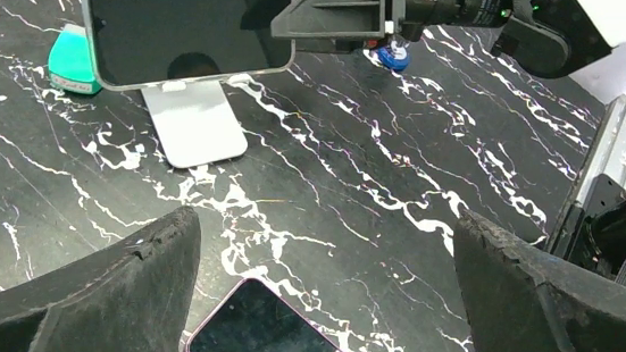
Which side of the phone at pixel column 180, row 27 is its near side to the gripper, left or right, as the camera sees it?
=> right
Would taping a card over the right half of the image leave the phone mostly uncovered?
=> yes
